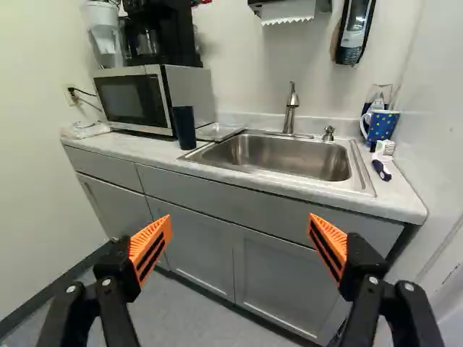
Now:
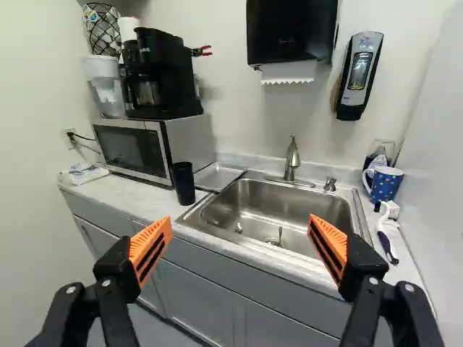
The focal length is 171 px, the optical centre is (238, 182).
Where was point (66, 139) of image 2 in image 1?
[68, 94]
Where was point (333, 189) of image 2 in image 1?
[331, 139]
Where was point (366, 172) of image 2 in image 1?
[364, 118]
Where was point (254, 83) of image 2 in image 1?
[254, 35]
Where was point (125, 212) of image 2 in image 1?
[128, 155]
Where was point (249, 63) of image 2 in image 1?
[249, 3]
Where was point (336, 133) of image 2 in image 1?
[334, 82]
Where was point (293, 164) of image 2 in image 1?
[292, 103]
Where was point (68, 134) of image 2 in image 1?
[69, 89]
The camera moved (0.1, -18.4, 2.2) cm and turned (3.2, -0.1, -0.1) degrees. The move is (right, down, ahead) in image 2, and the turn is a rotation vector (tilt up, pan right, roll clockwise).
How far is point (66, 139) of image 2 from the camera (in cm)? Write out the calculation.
Same point in image 1: (68, 94)
Lens distortion: too large to triangulate
Depth by eye ≈ 84.5 cm
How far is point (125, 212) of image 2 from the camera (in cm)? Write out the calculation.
Same point in image 1: (128, 155)
Lens distortion: small
With the camera's turn undone = (128, 155) rotated by (-3.2, 0.1, 0.1) degrees = (129, 165)
Shift in y = 165 - 212 = -47 px
Pixels from centre = 165 - 182 = -17 px
Depth = (focal length * move down - pixels from centre * move ahead) / shift = (171 * (-18.4) - (-17) * 2.2) / (-47) = (-3146.4 - (-37.4)) / (-47) = -3109 / (-47) = 66.1 cm
